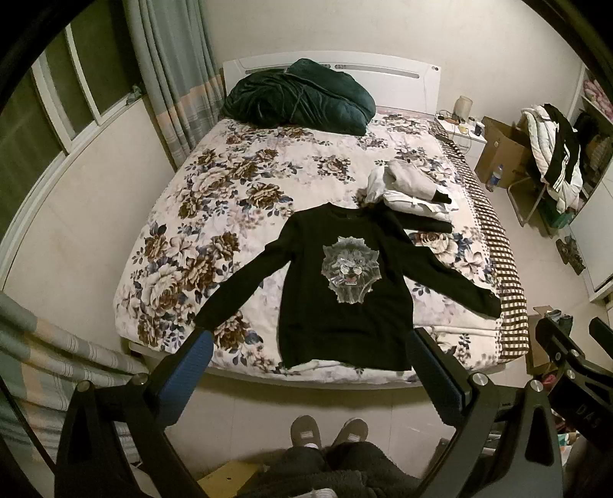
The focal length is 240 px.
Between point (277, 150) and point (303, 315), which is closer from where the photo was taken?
point (303, 315)

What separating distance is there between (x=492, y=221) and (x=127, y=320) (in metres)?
1.642

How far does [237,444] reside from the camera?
32.83 inches

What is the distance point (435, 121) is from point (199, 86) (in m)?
1.818

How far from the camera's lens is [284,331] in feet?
2.198

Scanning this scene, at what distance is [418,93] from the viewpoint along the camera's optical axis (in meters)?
1.379

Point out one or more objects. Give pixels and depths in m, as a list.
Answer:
- dark green duvet (299, 100): 1.131 m
- floral bed (238, 199): 0.941 m
- small black long-sleeved shirt (341, 314): 0.690 m

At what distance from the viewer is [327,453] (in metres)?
0.772

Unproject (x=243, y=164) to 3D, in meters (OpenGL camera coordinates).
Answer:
(-0.336, 0.490, -1.072)

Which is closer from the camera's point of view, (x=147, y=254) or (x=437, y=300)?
(x=437, y=300)

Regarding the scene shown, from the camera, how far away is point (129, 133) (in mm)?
835

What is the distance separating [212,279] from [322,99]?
3.909ft

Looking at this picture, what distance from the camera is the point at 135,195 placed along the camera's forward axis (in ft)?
3.286

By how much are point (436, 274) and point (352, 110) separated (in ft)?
3.500

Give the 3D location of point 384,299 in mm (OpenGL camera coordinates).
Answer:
(235, -120, -702)

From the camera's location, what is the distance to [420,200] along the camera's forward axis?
2.475 feet

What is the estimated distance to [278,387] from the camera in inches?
38.78

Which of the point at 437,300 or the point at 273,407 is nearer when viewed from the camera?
the point at 437,300
